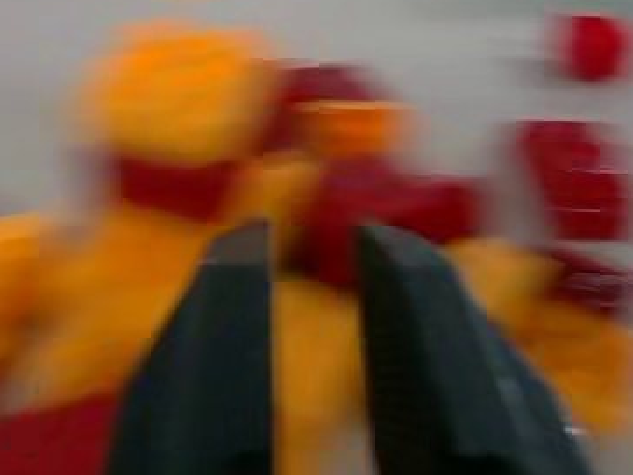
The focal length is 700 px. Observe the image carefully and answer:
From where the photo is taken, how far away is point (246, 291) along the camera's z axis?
7.5cm

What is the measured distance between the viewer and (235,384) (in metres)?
0.065

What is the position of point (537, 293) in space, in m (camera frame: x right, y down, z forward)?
(0.058, 0.015, 0.187)

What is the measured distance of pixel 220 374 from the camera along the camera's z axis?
0.217 feet

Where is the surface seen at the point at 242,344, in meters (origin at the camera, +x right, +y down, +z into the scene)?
(-0.007, 0.011, 0.069)

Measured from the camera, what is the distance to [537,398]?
0.069 m

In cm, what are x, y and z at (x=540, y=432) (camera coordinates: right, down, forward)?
(2.0, 1.8, 6.5)

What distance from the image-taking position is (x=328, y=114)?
0.780 ft

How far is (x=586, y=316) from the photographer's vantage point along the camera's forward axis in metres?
0.185

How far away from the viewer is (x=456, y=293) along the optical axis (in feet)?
0.250

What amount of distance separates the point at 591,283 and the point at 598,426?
0.037 metres

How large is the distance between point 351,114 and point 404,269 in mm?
166

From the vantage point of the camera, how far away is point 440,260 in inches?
3.19

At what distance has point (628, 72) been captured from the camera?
1.124 feet
